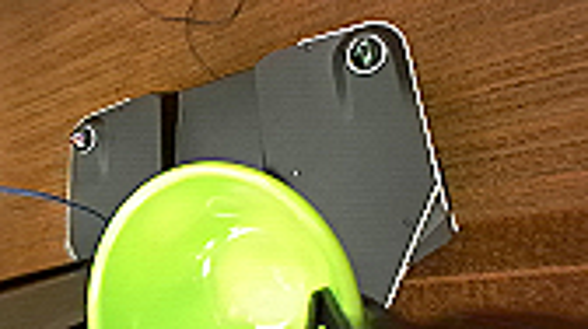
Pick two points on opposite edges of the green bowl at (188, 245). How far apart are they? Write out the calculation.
Real span ~ 10.5 cm
Edges: (99, 245), (341, 245)
Apparent span = 341 - 99 = 242 px
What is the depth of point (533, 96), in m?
0.523
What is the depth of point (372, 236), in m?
0.397
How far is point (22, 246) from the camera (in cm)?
103.5
